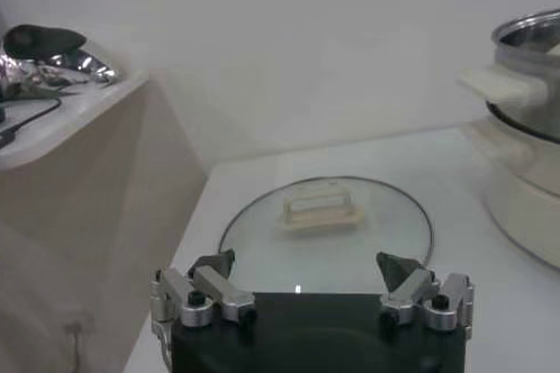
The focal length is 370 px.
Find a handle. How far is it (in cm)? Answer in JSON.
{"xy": [503, 87], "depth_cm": 33.1}
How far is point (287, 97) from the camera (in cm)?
69.0
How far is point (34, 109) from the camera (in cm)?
51.8
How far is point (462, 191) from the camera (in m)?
0.523
